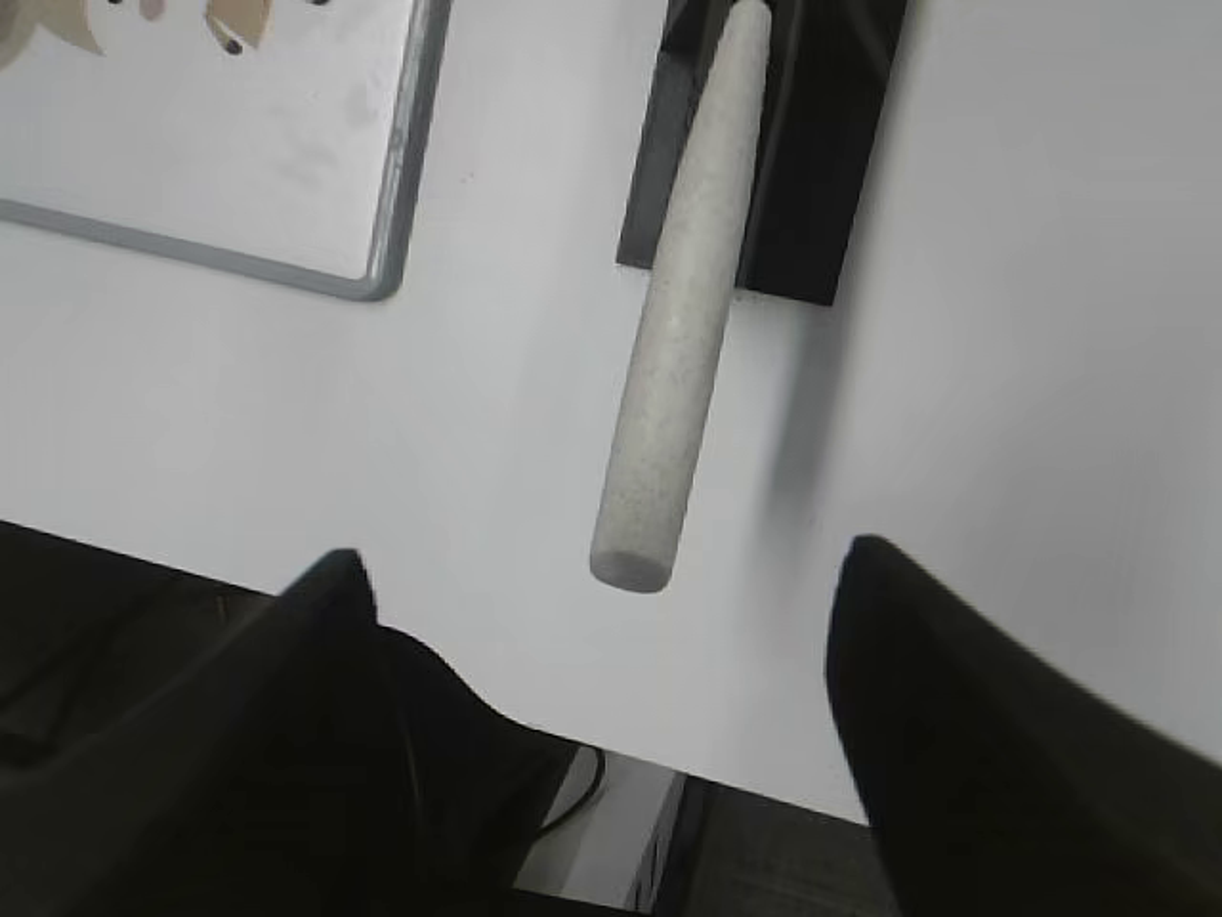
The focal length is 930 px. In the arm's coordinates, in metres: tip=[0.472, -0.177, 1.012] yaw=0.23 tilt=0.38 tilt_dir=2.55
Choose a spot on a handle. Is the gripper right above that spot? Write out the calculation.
Handle: pixel (673, 371)
Spot straight below the gripper: (702, 482)
Error right in the image ≈ -0.006 m
Error up in the image ≈ 0.025 m
Image right, in the arm's axes = (cos(yaw), sin(yaw)) = (cos(0.23), sin(0.23)) = (0.974, 0.228)
Image up, in the arm's axes = (-sin(yaw), cos(yaw)) = (-0.228, 0.974)
Move = error right · image right + error up · image up = -0.006 · (0.974, 0.228) + 0.025 · (-0.228, 0.974) = (-0.012, 0.023) m
New position = tip + move = (0.472, -0.177) + (-0.012, 0.023) = (0.460, -0.154) m
Length of the move = √((-0.012)² + 0.023²) = 0.026 m
Lined up (within 0.02 m)? 0.026 ≥ 0.02, so no
